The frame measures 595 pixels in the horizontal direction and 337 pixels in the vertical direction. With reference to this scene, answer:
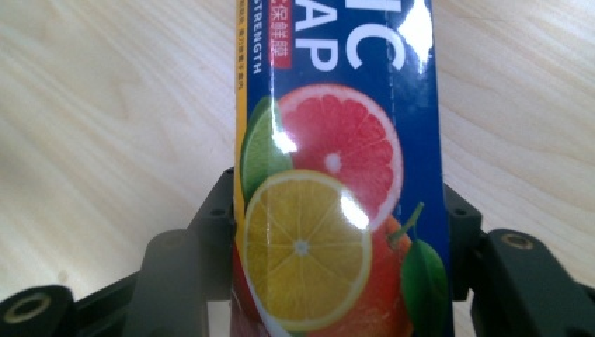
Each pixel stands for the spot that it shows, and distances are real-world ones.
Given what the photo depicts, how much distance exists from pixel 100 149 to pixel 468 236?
18.6cm

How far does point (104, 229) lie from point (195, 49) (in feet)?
0.373

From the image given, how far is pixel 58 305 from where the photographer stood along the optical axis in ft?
0.172

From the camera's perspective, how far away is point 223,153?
167 millimetres

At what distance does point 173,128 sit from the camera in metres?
0.172

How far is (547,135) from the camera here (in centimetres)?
15.4

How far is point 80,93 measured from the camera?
18.1cm

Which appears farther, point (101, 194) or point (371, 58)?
point (101, 194)

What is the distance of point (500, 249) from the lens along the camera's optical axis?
6.3 cm

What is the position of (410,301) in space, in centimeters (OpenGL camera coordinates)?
(2.1, -2.5, -5.7)

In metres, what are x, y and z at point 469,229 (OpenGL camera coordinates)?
(0.040, -0.014, -0.070)

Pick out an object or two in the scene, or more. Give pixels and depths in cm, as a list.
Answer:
- long box [337, 174]: 5.7 cm

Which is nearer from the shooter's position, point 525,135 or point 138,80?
point 525,135

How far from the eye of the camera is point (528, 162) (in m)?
0.153

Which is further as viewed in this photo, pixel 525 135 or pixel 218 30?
pixel 218 30

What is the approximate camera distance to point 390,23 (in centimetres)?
6.3

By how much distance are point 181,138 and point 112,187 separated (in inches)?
1.85
